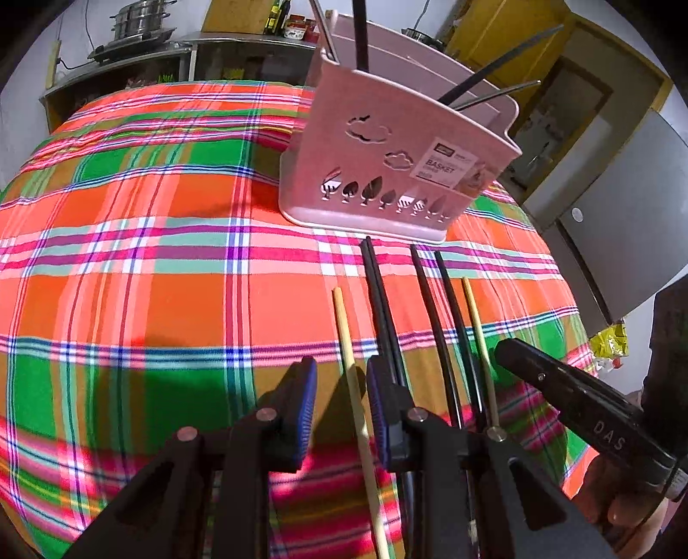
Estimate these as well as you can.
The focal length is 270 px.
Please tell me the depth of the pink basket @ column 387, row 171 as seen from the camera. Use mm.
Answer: 146 mm
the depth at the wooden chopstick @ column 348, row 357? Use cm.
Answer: 13.2 cm
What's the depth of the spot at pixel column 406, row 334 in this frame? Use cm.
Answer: 15.2 cm
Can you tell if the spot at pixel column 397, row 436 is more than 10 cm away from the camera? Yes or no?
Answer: No
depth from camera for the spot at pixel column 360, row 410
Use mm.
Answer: 121 mm
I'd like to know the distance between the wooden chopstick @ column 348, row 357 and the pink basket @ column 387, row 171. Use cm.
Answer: 11.0 cm
